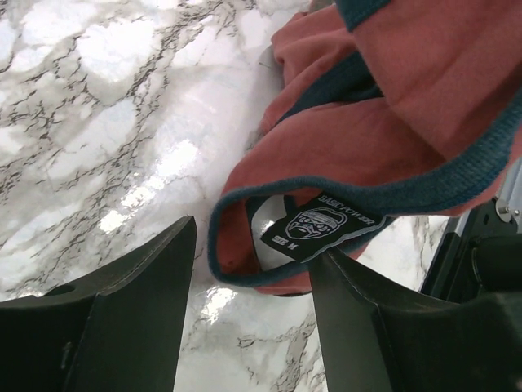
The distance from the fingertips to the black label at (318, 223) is 3.7 cm.
